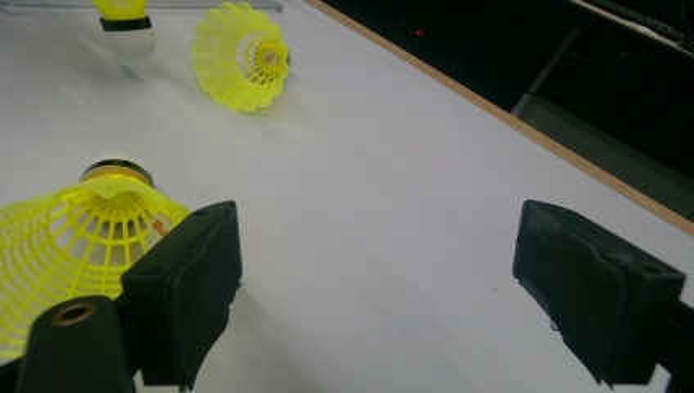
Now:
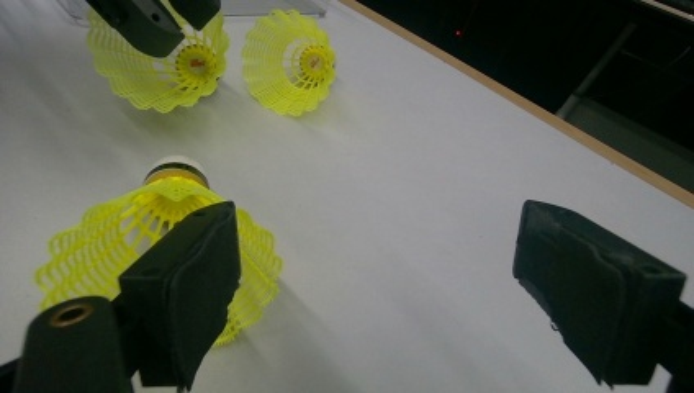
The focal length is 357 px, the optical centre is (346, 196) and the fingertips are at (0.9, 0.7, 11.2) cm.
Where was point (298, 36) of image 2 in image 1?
[251, 31]
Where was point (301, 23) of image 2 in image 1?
[254, 17]
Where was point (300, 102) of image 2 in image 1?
[254, 97]
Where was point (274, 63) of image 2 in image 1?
[226, 57]
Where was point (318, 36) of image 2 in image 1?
[271, 31]
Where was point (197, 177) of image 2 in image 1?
[139, 174]
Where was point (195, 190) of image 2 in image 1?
[134, 188]
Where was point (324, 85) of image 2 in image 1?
[279, 81]
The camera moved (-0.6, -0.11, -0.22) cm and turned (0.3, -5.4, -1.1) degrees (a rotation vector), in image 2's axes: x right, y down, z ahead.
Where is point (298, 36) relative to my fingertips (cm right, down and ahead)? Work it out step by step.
In image 1: (251, 31)
Lens distortion: small
With the camera's turn undone = (251, 31) rotated by (-0.3, 5.4, 1.1) degrees = (289, 35)
Shift in x = 289 - 298 = -9 px, too small to triangulate
Estimated depth: about 24.4 cm
Right of the camera = (x - centre x) * depth / focal length = (298 - 346) * 24.4 / 357 = -3.3 cm
Down from the camera = (y - centre y) * depth / focal length = (36 - 196) * 24.4 / 357 = -10.9 cm
From the fingertips = (right, down, depth) - fingertips = (-3.3, -10.9, 24.4) - (0.9, 0.7, 11.2) = (-4.2, -11.6, 13.2) cm
Between the fingers? no
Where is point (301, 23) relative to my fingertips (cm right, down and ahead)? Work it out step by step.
In image 1: (254, 17)
Lens distortion: small
With the camera's turn undone = (254, 17) rotated by (-0.3, 5.4, 1.1) degrees = (293, 21)
Shift in x = 293 - 301 = -8 px, too small to triangulate
Estimated depth: about 23.0 cm
Right of the camera = (x - centre x) * depth / focal length = (301 - 346) * 23.0 / 357 = -2.9 cm
Down from the camera = (y - centre y) * depth / focal length = (23 - 196) * 23.0 / 357 = -11.1 cm
From the fingertips = (right, down, depth) - fingertips = (-2.9, -11.1, 23.0) - (0.9, 0.7, 11.2) = (-3.8, -11.8, 11.8) cm
Between the fingers? no
